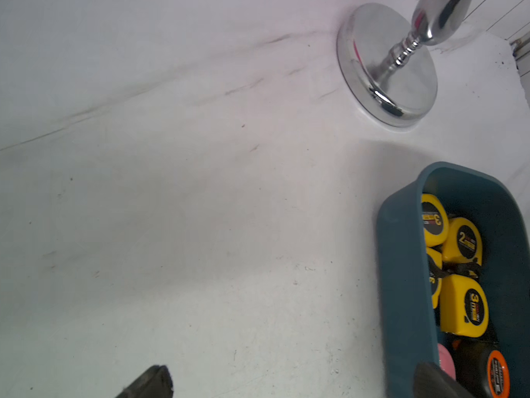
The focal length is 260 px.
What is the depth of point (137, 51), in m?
0.202
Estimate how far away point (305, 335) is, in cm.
21.5
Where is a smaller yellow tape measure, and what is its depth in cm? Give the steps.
Location: (432, 209)
Edge pixels: (433, 195), (438, 244)
Apparent size = sqrt((438 - 433)^2 + (244 - 195)^2) = 49 px
Real size: about 4.8 cm
Distance from the camera = focal length * real size / apparent size = 260 * 4.8 / 49 = 25.5 cm
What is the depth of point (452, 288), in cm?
25.4
